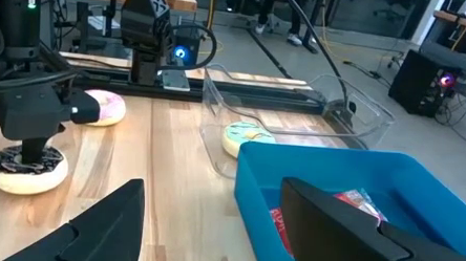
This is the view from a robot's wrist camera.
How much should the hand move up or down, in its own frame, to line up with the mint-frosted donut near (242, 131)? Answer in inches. down by 4.5 inches
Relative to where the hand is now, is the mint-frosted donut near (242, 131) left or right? right
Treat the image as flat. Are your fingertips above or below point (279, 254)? above
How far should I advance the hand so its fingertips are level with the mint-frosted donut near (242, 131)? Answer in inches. roughly 15.5 inches
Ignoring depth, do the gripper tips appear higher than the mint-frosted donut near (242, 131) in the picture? no
